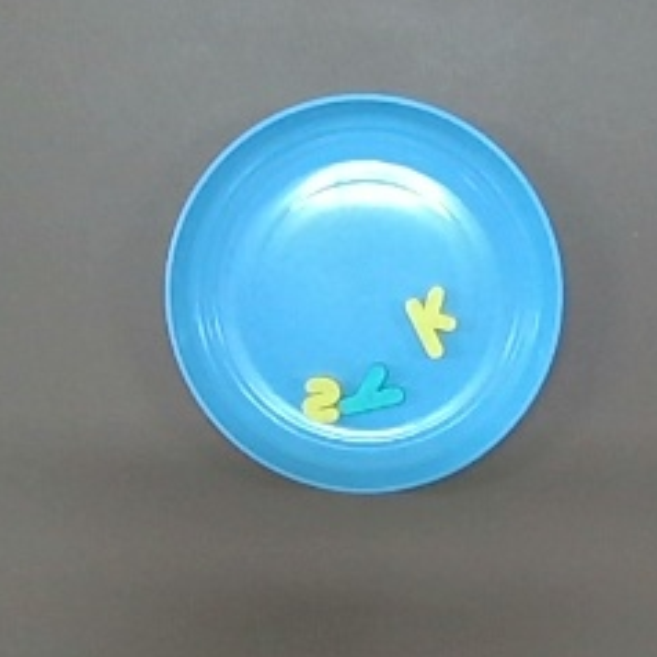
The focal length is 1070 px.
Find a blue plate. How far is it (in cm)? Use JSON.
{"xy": [363, 277], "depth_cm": 54.8}
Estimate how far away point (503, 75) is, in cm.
53.8
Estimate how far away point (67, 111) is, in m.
0.54
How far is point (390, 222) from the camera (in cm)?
54.4
